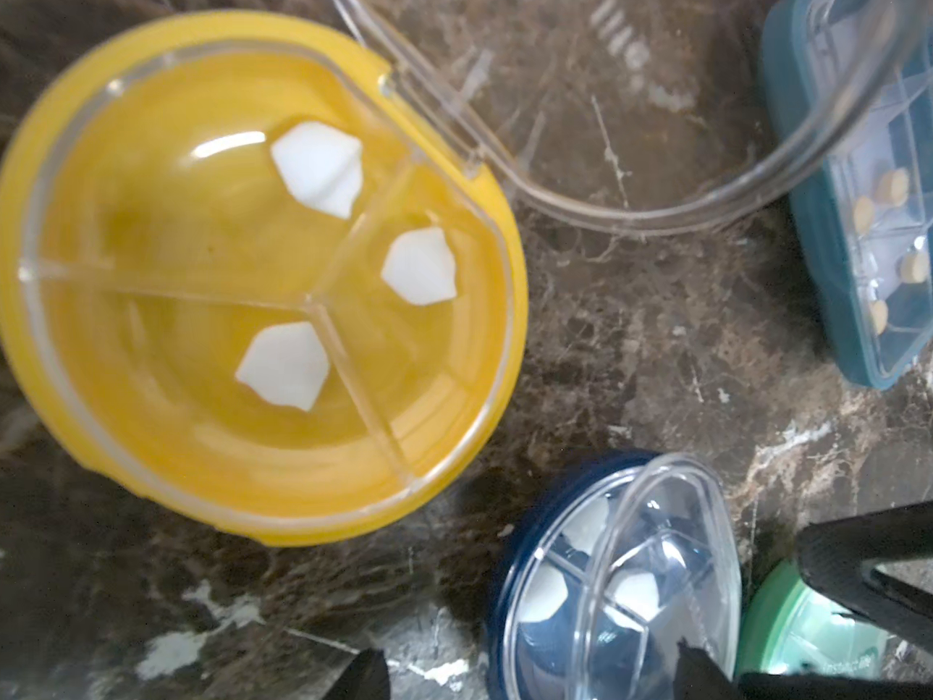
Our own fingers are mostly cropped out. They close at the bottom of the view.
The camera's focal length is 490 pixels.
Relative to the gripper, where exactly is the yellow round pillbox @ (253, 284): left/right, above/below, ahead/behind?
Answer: 4.5 cm left; 6.8 cm up; 1.8 cm forward
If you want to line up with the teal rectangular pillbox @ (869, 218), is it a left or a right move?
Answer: right
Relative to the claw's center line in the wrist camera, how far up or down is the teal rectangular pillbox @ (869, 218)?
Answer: 6.7 cm up
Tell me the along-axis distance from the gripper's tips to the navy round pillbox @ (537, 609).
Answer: approx. 2.0 cm
